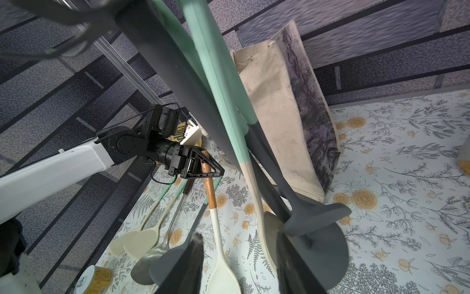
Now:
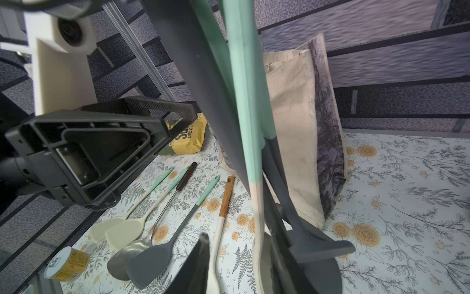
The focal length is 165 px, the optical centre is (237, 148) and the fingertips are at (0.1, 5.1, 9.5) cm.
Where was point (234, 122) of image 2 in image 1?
[216, 115]
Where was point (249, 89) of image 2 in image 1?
[221, 86]
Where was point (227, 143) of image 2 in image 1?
[218, 138]
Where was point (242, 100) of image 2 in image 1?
[218, 96]
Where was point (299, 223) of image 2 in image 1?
[294, 196]
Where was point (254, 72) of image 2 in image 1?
[222, 72]
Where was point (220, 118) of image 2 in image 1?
[208, 117]
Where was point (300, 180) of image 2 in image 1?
[295, 161]
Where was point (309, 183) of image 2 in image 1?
[303, 162]
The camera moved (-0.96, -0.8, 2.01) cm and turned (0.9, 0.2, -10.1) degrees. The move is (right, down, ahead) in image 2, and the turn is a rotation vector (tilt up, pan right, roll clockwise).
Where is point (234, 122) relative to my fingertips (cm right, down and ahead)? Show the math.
Same point in image 1: (216, 115)
Lens distortion: small
With the camera's turn undone = (216, 115) rotated by (-0.9, -0.2, 10.1) degrees = (221, 114)
Parallax in x = 221 − 234 = -13 px
Pixels from centre = 221 − 237 = -16 px
Depth = (focal length × move right − pixels from centre × move ahead) / parallax = (165 × (-0.96) − (-16) × 2.01) / (-13) = (-158.4 − (-32.16)) / (-13) = -126.24 / (-13) = 9.7 cm
Right of the camera = (x − centre x) × depth / focal length = (234 − 237) × 9.7 / 165 = -0.2 cm
Down from the camera = (y − centre y) × depth / focal length = (122 − 148) × 9.7 / 165 = -1.5 cm
Offset = (right, down, depth) − fingertips = (-0.2, -1.5, 9.7) − (0.1, 5.1, 9.5) = (-0.3, -6.6, 0.2) cm
Would the fingertips close on that exact spot? no
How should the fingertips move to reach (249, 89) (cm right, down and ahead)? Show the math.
Same point in image 1: (221, 86)
Lens distortion: small
With the camera's turn undone = (221, 86) rotated by (-0.9, -0.2, 10.1) degrees = (231, 87)
Parallax in x = 231 − 249 = -18 px
Pixels from centre = 231 − 237 = -6 px
Depth = (focal length × move right − pixels from centre × move ahead) / parallax = (165 × (-0.96) − (-6) × 2.01) / (-18) = (-158.4 − (-12.06)) / (-18) = -146.34 / (-18) = 8.1 cm
Right of the camera ≈ 0.6 cm
Down from the camera ≈ -2.7 cm
Offset = (right, down, depth) − fingertips = (0.6, -2.7, 8.1) − (0.1, 5.1, 9.5) = (0.5, -7.8, -1.4) cm
Would the fingertips close on that exact spot? no
